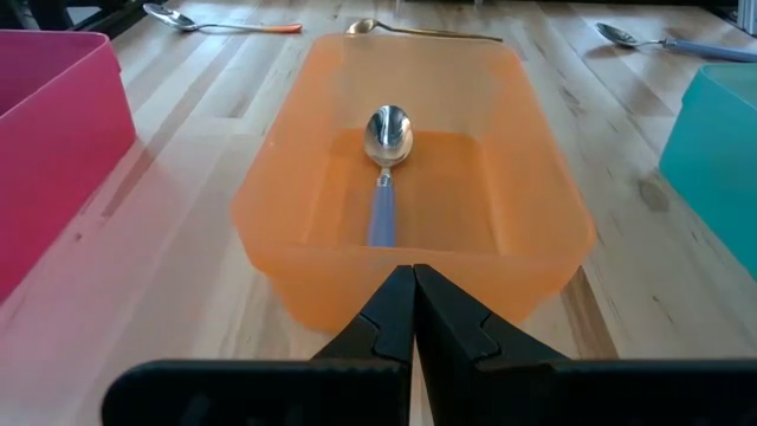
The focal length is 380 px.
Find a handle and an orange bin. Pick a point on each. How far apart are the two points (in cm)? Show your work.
Handle: pixel (729, 53), depth ≈ 40.1 cm
Orange bin: pixel (495, 220), depth ≈ 22.6 cm
Difference in the image plane ≈ 34.7 cm
Depth difference = 40.1 - 22.6 = 17.5 cm
Total distance = √(difference in the image plane² + depth difference²) = √(34.7² + 17.5²) = 38.9 cm
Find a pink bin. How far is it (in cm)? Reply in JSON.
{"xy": [66, 126], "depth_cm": 21.0}
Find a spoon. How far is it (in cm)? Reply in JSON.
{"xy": [387, 140], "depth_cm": 25.7}
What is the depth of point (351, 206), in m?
0.234
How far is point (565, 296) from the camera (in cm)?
19.1
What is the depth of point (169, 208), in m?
0.229
